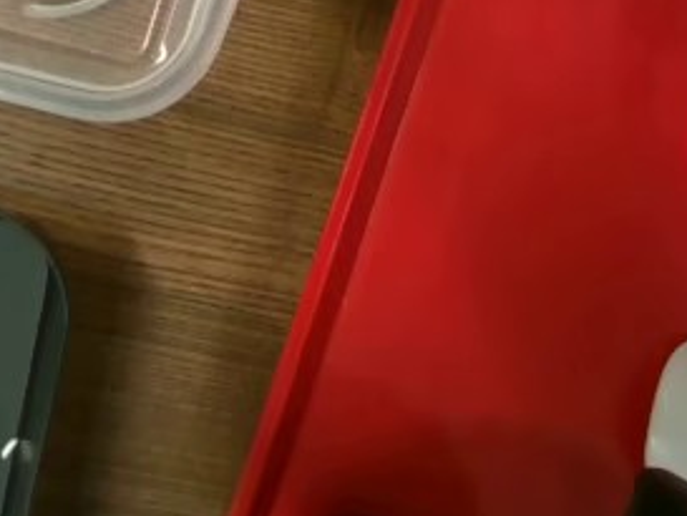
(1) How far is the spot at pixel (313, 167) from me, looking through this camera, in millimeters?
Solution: It's about 238 millimeters away.
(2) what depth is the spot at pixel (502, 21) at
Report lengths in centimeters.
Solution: It's 23.8 centimeters away.
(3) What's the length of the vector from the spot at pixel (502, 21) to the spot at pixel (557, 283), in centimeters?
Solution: That's roughly 8.0 centimeters.
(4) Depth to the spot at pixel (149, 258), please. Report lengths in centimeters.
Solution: About 23.2 centimeters from the camera.
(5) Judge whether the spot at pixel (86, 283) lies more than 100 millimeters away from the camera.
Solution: yes
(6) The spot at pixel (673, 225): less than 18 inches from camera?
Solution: yes
